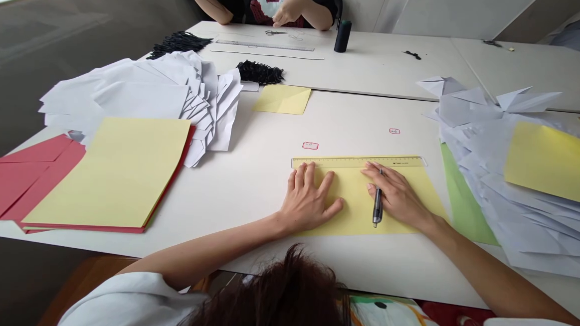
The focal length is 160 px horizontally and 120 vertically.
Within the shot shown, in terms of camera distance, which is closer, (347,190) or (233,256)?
(233,256)

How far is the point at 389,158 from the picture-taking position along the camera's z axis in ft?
1.139

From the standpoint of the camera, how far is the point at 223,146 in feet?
1.276

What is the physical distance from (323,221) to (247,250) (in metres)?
0.130

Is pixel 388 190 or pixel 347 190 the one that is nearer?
pixel 388 190

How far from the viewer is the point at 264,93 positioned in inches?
19.09

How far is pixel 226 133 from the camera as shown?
39.7 centimetres

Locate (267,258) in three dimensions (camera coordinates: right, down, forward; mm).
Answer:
(-32, 191, 253)

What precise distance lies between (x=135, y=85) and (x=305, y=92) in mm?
443

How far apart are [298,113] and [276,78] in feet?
0.633

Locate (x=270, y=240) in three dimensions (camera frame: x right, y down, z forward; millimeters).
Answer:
(-28, 159, 256)

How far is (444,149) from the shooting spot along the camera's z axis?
348mm

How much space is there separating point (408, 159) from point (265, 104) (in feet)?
1.426

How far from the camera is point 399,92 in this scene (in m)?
0.433

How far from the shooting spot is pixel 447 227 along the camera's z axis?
0.777 ft

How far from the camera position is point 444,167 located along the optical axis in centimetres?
32.9

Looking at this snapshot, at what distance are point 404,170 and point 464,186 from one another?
129 mm

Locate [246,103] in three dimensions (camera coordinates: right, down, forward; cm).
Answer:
(-12.7, -23.4, 47.6)

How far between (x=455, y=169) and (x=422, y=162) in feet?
0.241

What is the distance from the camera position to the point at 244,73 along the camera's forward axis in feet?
1.588
